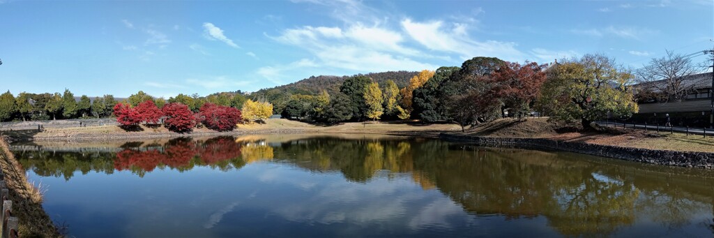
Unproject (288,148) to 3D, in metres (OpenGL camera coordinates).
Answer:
(-5.85, -2.49, -33.94)

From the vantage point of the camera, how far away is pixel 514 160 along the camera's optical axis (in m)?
23.6

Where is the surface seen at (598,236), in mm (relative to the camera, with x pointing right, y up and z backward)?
(5499, -2682, -9070)

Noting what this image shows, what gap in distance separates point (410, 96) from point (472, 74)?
14.3 metres

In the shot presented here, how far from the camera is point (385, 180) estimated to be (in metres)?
17.0

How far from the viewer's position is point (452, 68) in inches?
2719

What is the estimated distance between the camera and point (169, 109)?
50219 mm

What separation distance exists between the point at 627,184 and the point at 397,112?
50071 millimetres

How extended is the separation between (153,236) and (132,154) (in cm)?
2269

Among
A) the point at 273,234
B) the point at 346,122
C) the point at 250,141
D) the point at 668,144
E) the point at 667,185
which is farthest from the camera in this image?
the point at 346,122

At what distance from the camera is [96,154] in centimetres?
2923

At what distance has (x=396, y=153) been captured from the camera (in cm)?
2847

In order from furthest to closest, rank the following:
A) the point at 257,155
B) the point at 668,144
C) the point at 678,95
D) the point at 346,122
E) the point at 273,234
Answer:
the point at 346,122 > the point at 678,95 > the point at 257,155 > the point at 668,144 > the point at 273,234

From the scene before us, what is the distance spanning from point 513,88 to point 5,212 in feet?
113

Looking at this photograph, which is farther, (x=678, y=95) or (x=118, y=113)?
(x=118, y=113)

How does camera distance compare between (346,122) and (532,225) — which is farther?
(346,122)

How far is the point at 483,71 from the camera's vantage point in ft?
174

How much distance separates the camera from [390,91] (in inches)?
2670

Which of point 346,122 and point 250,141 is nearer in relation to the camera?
point 250,141

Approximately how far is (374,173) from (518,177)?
6.47 m

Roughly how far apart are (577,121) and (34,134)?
54.2 metres

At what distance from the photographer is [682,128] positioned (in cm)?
2589

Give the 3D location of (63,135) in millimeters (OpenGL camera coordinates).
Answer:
(-32512, -1778, -44188)
